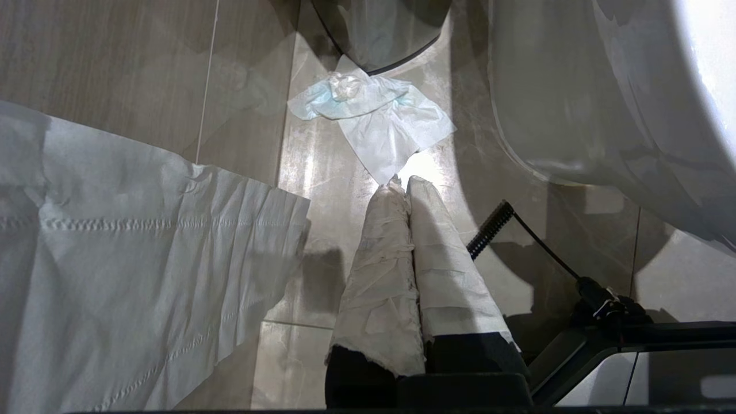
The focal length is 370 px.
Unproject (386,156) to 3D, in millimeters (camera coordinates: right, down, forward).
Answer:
(34, -89, 628)

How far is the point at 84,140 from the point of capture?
9.0cm

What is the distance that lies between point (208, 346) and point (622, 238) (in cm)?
66.7

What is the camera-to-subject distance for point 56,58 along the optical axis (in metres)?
0.20

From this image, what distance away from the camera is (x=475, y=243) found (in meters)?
0.62

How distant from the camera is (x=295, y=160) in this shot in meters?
0.63

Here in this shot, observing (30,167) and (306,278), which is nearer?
(30,167)

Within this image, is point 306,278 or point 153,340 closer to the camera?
point 153,340

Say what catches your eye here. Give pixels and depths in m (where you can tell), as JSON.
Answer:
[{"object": "large paper sheet", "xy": [115, 275], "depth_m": 0.107}, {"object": "black cable", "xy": [489, 230]}]

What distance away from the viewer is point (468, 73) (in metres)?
0.64

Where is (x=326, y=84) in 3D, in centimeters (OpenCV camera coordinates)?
(-6.6, -21.0, 62.7)

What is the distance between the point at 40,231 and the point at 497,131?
64.4 centimetres

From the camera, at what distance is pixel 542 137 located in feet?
1.80

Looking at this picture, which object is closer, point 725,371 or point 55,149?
point 55,149

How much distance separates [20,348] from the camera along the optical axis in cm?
8.1

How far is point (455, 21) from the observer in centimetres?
64.8

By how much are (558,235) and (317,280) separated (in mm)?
410

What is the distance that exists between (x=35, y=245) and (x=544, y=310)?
0.68 m
